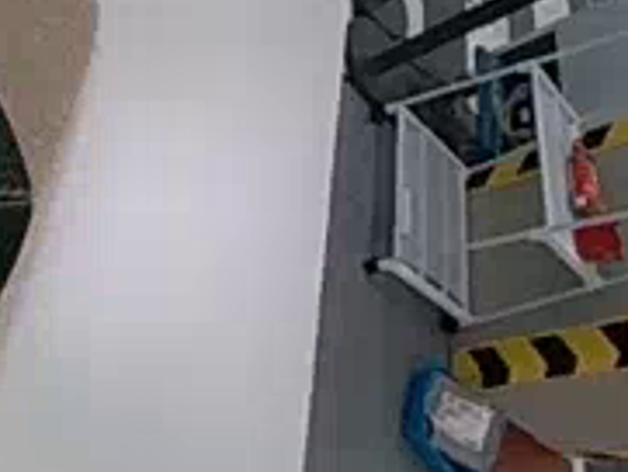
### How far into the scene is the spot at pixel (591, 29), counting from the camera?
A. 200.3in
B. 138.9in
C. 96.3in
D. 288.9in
C. 96.3in

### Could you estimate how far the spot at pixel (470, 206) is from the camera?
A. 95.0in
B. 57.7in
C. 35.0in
A. 95.0in

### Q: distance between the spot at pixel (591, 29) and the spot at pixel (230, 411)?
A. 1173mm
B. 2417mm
B. 2417mm

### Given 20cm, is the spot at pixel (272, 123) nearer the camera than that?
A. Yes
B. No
B. No

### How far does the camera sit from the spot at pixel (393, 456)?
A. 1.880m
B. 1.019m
A. 1.880m

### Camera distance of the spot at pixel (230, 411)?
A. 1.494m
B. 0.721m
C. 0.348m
C. 0.348m

